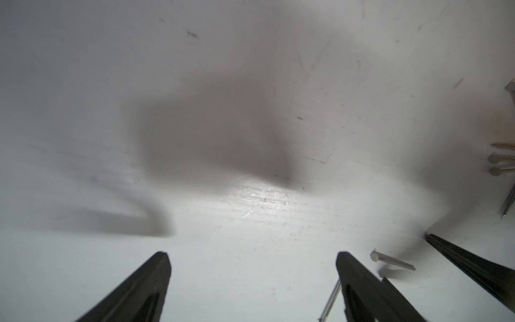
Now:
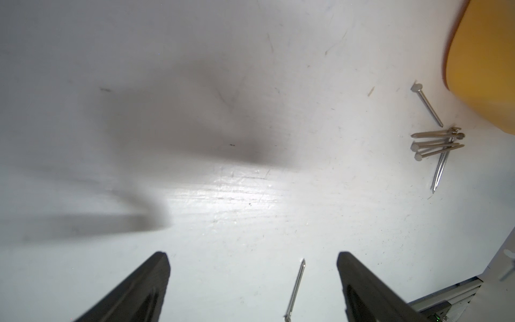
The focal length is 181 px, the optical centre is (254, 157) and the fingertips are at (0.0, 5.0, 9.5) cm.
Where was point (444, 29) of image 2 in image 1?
out of view
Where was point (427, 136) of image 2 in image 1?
[511, 149]
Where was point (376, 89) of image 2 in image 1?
[465, 81]
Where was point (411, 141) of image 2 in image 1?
[490, 151]
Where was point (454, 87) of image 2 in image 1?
out of view
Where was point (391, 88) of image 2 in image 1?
[482, 83]
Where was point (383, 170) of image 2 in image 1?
[450, 179]
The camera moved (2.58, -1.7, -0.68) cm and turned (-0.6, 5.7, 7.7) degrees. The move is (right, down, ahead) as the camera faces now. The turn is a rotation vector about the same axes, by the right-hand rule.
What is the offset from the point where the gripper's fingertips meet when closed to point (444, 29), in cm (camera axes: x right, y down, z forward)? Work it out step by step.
Match in image 1: out of view, so can't triangulate
Depth ≈ 14.3 cm
Right of the camera ≈ 15.1 cm
Down from the camera ≈ -9.5 cm
From the fingertips = (right, down, depth) − fingertips = (15.1, -9.5, 14.3) − (0.0, 5.0, 9.5) = (15.1, -14.5, 4.8) cm
Between the fingers? no
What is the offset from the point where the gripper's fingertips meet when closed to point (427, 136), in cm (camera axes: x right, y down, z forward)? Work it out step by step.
Match in image 1: (511, 149)
Lens distortion: small
With the camera's turn undone = (511, 149) rotated by (0.6, -5.7, -7.7) degrees = (461, 119)
Disparity in x = 461 − 427 = 34 px
Pixels from centre = 461 − 254 = 207 px
Depth = (focal length × move right − pixels from centre × move ahead) ÷ disparity = (181 × 2.58 − 207 × (-0.68)) ÷ 34 = (466.98 − (-140.76)) ÷ 34 = 607.74 ÷ 34 = 17.9 cm
Right of the camera ≈ 17.2 cm
Down from the camera ≈ -1.9 cm
From the fingertips = (right, down, depth) − fingertips = (17.2, -1.9, 17.9) − (0.0, 5.0, 9.5) = (17.2, -6.9, 8.4) cm
Between the fingers? no
